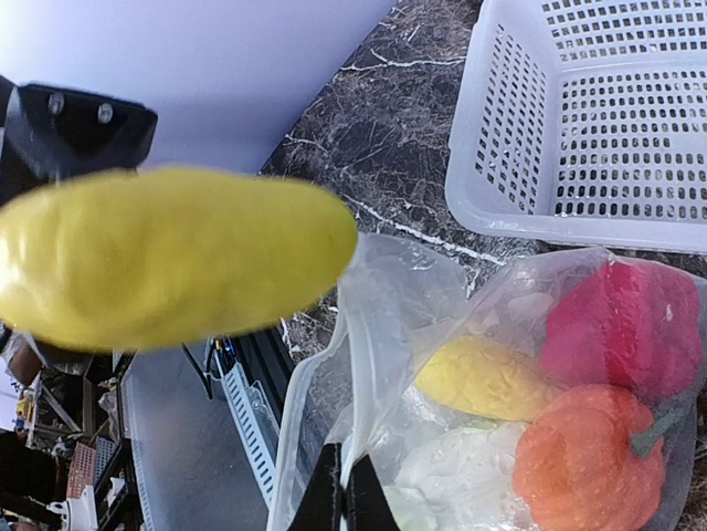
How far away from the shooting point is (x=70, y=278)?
0.070 metres

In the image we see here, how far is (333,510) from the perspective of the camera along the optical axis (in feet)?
0.208

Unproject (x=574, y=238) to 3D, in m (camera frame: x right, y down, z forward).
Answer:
(0.117, -0.014, 0.166)

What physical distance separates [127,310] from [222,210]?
3.4cm

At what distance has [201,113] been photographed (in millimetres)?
597

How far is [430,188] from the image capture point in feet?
1.256

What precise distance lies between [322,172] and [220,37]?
30.8 centimetres

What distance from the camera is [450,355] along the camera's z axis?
0.685 ft

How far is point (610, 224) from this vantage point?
15.5 cm

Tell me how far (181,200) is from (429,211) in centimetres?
31.6

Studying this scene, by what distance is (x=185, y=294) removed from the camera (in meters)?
0.085

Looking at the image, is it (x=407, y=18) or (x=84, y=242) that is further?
(x=407, y=18)

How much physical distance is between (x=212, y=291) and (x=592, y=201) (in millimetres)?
290

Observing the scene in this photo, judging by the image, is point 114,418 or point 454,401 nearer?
point 454,401

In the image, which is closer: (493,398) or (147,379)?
(493,398)

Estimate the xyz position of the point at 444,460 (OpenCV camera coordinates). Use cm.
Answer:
(5.8, 11.0, 19.1)

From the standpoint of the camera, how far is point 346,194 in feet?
1.559
